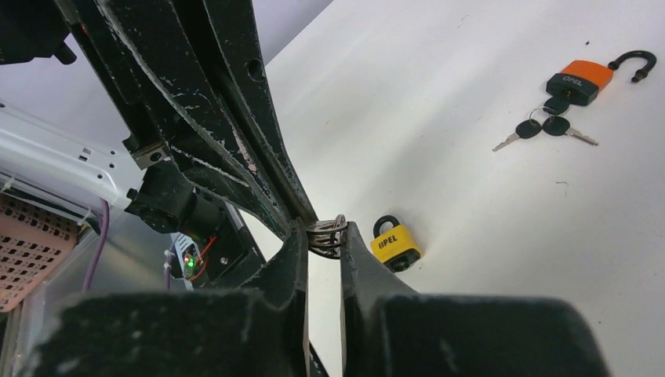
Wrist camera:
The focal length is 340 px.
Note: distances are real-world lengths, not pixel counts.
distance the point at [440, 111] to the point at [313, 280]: 16.3 inches
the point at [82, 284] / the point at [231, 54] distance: 28.6 inches
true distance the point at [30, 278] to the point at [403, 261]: 32.3 inches
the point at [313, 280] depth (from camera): 3.3 inches
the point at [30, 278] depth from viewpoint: 28.5 inches
